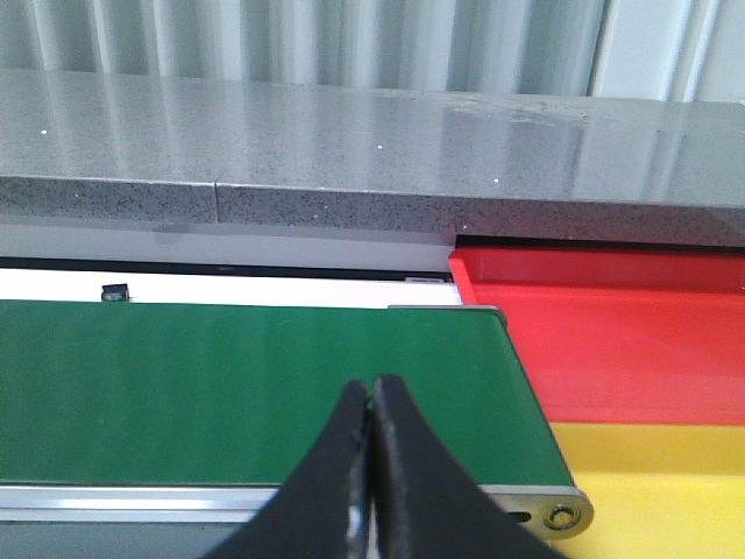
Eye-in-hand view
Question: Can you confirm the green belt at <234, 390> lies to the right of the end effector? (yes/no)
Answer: No.

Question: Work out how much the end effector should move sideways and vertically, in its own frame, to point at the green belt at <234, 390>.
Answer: Left 7.4 cm, down 9.5 cm.

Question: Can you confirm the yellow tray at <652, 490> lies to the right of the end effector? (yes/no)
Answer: Yes.

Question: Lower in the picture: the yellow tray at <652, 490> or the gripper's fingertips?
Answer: The yellow tray at <652, 490>.

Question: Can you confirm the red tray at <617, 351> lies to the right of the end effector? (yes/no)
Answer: Yes.

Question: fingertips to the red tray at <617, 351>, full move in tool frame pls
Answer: Right 19.6 cm, down 15.8 cm, forward 31.8 cm.

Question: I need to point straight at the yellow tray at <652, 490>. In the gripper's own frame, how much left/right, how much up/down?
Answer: Right 16.0 cm, down 16.9 cm.

